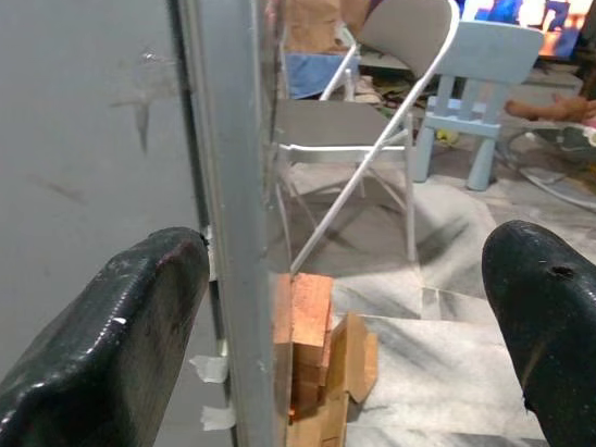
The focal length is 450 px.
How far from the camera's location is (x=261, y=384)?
40.0cm

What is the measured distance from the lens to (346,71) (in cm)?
131.6

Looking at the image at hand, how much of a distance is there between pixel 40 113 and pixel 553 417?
0.276 m

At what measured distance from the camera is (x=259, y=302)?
339 mm

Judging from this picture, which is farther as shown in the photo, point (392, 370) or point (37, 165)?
point (392, 370)

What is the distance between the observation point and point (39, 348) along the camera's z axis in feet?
0.202

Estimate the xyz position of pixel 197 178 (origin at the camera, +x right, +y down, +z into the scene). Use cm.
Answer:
(-6.1, -2.7, 27.3)

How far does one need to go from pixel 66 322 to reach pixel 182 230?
0.035m

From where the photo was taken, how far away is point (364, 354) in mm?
988

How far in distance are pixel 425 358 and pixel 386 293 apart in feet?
0.715

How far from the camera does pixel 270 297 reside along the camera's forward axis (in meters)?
0.360

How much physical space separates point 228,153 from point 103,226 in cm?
10.2

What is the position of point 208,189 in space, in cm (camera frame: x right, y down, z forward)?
(-5.6, -2.1, 27.9)

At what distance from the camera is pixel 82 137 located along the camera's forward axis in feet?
0.849

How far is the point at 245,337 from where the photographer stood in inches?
14.07

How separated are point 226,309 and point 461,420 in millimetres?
756

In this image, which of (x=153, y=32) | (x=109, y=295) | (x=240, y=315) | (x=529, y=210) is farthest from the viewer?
(x=529, y=210)

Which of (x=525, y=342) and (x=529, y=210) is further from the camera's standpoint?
(x=529, y=210)

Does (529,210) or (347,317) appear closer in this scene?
(347,317)

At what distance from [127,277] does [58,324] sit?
12 millimetres

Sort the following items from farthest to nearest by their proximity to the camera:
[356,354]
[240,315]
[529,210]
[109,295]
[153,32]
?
[529,210] > [356,354] > [240,315] > [153,32] > [109,295]

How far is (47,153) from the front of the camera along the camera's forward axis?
10.50 inches

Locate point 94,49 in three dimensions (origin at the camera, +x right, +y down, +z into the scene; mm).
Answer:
(-104, -89, 230)
